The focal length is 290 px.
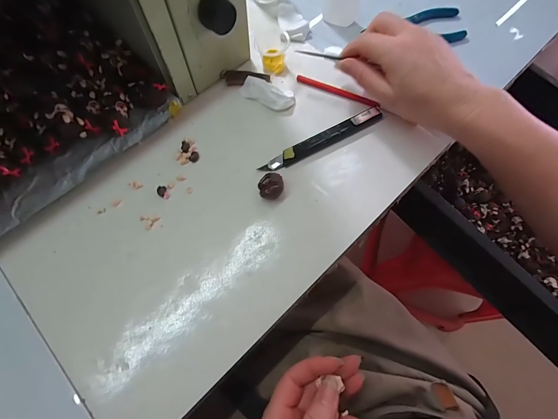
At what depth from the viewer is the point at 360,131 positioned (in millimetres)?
311

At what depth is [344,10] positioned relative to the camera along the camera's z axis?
354 mm

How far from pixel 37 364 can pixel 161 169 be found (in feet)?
0.628

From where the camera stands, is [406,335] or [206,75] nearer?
[206,75]

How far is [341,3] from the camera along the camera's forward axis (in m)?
0.349

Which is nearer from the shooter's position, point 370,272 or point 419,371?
point 419,371

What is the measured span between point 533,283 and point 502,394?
696 millimetres

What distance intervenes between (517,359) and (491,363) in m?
0.080

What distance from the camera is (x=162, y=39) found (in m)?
0.257

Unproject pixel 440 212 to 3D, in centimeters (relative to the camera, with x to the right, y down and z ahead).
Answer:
(26.6, 0.5, 48.4)

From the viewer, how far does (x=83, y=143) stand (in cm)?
29.1

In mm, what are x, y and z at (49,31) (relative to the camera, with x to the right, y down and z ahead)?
(-246, -191, 315)

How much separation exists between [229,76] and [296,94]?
8.0cm

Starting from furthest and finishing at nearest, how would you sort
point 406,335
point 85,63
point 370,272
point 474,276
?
point 370,272 → point 474,276 → point 406,335 → point 85,63

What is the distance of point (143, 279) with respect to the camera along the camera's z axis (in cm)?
26.4

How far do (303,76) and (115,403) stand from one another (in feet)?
1.180

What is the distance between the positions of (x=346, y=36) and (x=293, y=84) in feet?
0.339

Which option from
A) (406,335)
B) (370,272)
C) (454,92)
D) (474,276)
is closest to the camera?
(454,92)

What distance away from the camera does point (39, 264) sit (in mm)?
261

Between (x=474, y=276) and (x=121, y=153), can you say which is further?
(x=474, y=276)

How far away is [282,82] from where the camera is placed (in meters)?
0.340

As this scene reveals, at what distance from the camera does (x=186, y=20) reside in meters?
0.260

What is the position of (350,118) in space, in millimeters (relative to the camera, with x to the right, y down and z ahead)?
(76, -97, 312)
